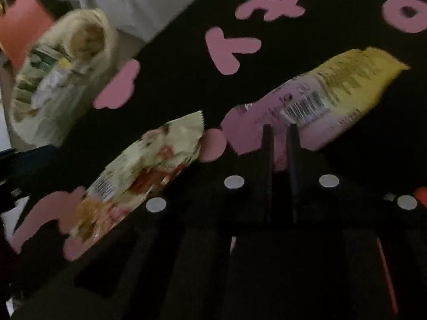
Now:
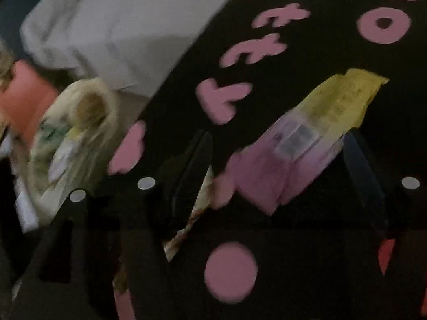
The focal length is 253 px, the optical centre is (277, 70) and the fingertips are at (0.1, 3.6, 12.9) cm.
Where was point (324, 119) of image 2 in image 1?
[339, 89]
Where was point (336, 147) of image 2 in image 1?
[346, 121]
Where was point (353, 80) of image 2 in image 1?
[373, 58]
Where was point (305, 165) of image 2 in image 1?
[310, 133]
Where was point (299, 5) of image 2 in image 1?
out of view
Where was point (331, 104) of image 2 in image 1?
[349, 77]
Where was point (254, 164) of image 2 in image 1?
[255, 123]
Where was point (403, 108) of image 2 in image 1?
[416, 101]
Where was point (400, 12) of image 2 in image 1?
[425, 6]
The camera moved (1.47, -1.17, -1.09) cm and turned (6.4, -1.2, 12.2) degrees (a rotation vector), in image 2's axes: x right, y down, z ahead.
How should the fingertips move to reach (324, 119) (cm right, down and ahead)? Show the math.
In image 1: (339, 89)
Lens distortion: small
Corrected for the turn = (339, 89) rotated by (-6.4, 1.2, -12.2) degrees = (351, 103)
Shift in x = 351 - 324 = 27 px
Pixels from centre = 351 - 277 = 74 px
Depth = (focal length * move right - pixels from centre * move ahead) / shift = (253 * 1.47 - 74 * (-1.09)) / 27 = (371.91 - (-80.66)) / 27 = 452.57 / 27 = 16.8 cm
Right of the camera = (x - centre x) * depth / focal length = (324 - 277) * 16.8 / 253 = 3.1 cm
Down from the camera = (y - centre y) * depth / focal length = (119 - 70) * 16.8 / 253 = 3.3 cm
From the fingertips = (right, down, depth) - fingertips = (3.1, 3.3, 16.8) - (0.1, 3.6, 12.9) = (3.0, -0.3, 3.9) cm
Would the fingertips close on that exact spot? no
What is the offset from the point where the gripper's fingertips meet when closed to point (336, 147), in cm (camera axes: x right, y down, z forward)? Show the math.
In image 1: (346, 121)
Lens distortion: small
Corrected for the turn = (346, 121) rotated by (-6.4, 1.2, -12.2) degrees = (366, 134)
Shift in x = 366 - 336 = 30 px
Pixels from centre = 366 - 277 = 89 px
Depth = (focal length * move right - pixels from centre * move ahead) / shift = (253 * 1.47 - 89 * (-1.09)) / 30 = (371.91 - (-97.01)) / 30 = 468.92 / 30 = 15.6 cm
Right of the camera ~ 3.8 cm
Down from the camera ~ 5.0 cm
From the fingertips = (right, down, depth) - fingertips = (3.8, 5.0, 15.6) - (0.1, 3.6, 12.9) = (3.7, 1.4, 2.7) cm
Would the fingertips close on that exact spot? no
